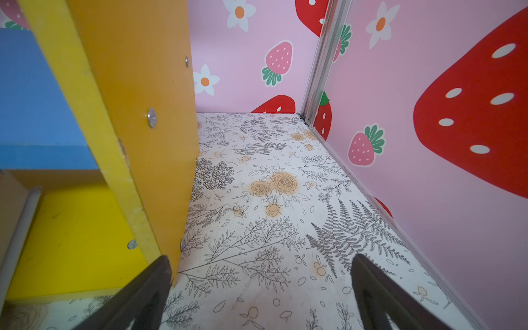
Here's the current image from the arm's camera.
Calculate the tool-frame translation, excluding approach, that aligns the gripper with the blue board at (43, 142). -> 106 millimetres to the left and 54 millimetres up.
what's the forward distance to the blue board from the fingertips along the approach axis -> 24 millimetres.
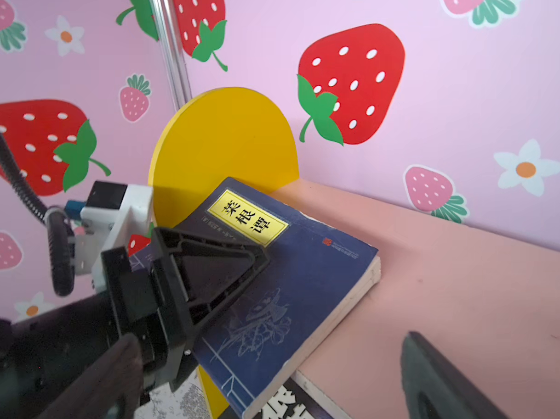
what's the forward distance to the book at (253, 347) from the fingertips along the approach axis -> 59 millimetres.
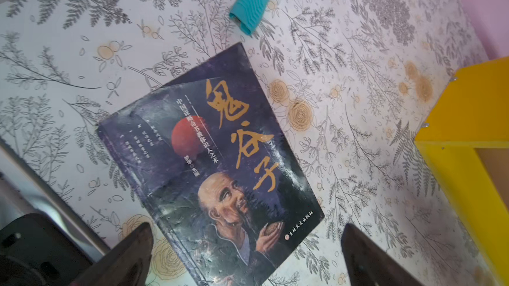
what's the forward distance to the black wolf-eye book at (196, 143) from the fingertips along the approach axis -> 98 millimetres.
